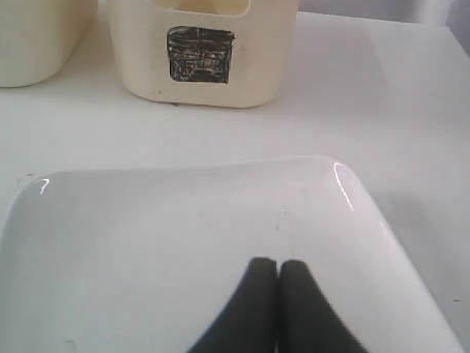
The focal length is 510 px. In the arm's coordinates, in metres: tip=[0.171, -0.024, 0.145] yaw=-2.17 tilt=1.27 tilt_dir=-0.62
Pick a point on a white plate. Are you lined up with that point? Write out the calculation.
White plate: pixel (117, 264)
Going straight down, the gripper lands: below the image
Error right in the image ≈ -0.091 m
Error up in the image ≈ 0.146 m
Image right, in the arm's axes = (cos(yaw), sin(yaw)) = (cos(-2.17), sin(-2.17)) = (-0.564, -0.826)
Image up, in the arm's axes = (-sin(yaw), cos(yaw)) = (0.826, -0.564)
Move = error right · image right + error up · image up = -0.091 · (-0.564, -0.826) + 0.146 · (0.826, -0.564) = (0.172, -0.007) m
New position = tip + move = (0.171, -0.024) + (0.172, -0.007) = (0.343, -0.031) m
Distance to move = √(0.172² + (-0.007)²) = 0.172 m
Lined up (within 0.02 m)? 0.172 ≥ 0.02, so no
